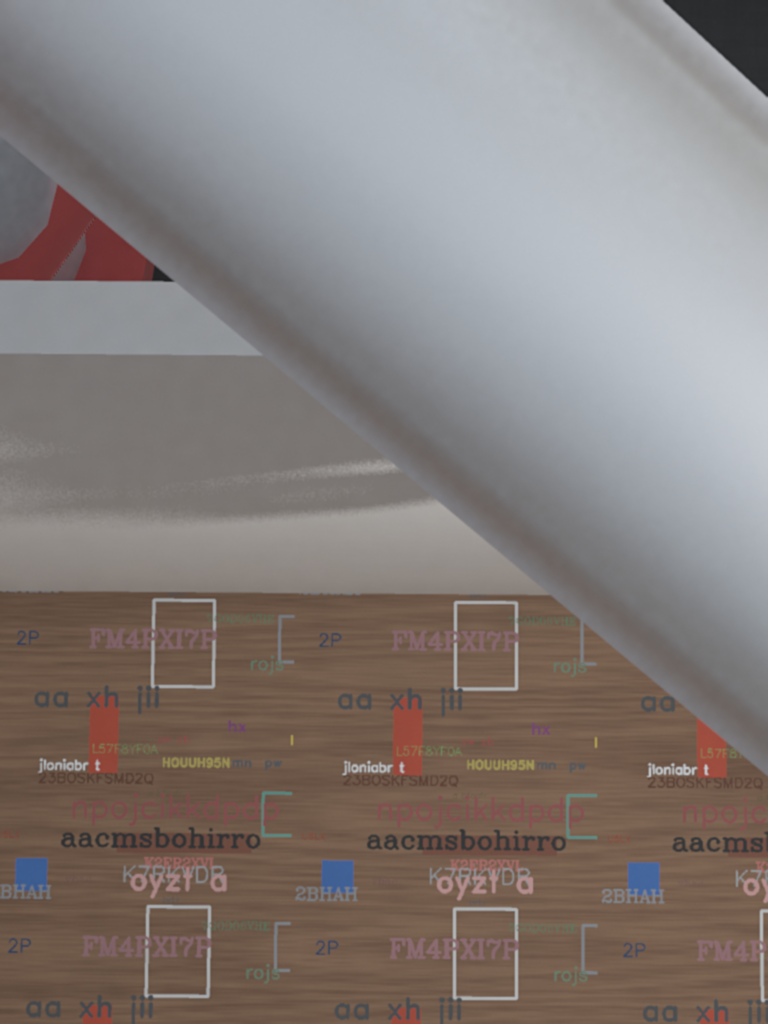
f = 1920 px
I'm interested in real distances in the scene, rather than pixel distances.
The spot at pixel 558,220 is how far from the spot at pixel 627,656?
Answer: 8 cm
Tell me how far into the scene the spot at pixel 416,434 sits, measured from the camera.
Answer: 28 cm
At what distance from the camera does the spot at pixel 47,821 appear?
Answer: 150 cm
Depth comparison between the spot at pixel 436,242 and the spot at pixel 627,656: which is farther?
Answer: the spot at pixel 627,656
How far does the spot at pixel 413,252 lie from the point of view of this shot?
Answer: 26 cm
